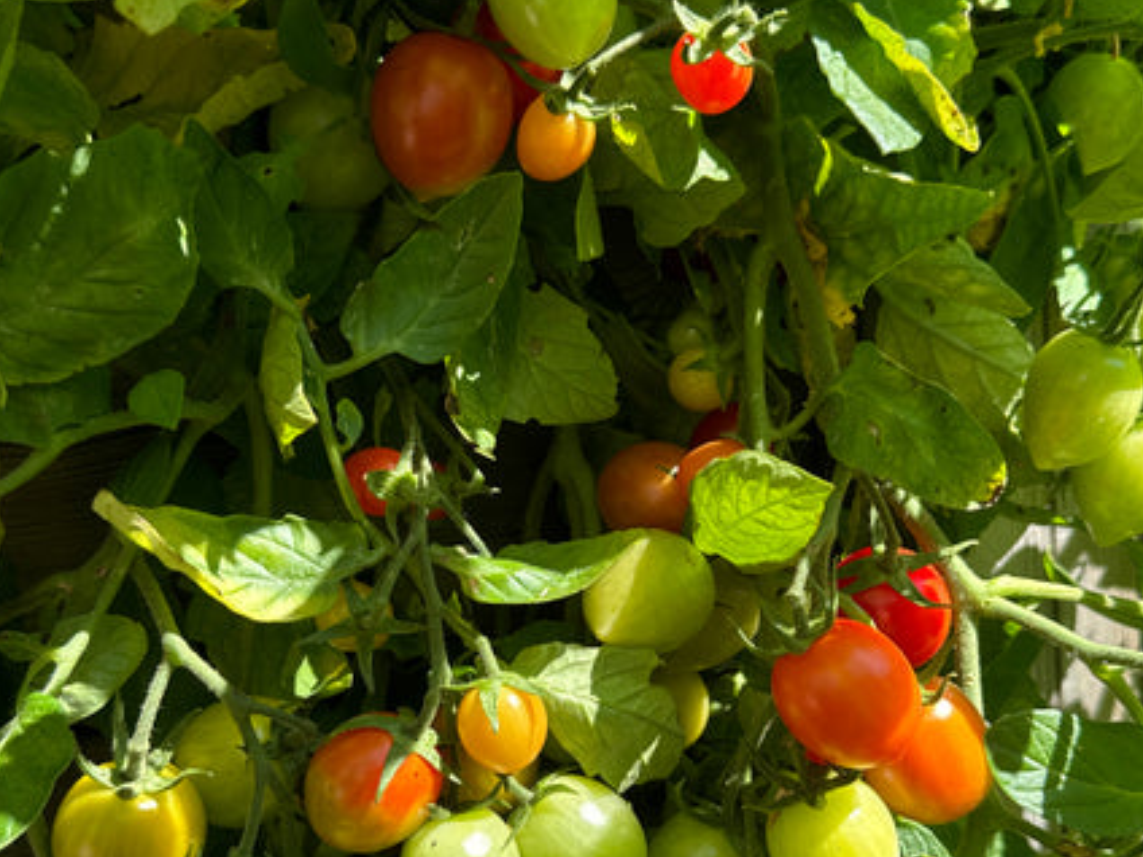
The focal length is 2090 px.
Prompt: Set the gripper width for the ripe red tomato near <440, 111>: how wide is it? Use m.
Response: The ripe red tomato near <440, 111> is roughly 0.030 meters across.

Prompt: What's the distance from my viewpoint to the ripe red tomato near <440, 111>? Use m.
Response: The image puts the ripe red tomato near <440, 111> at a depth of 0.443 meters.

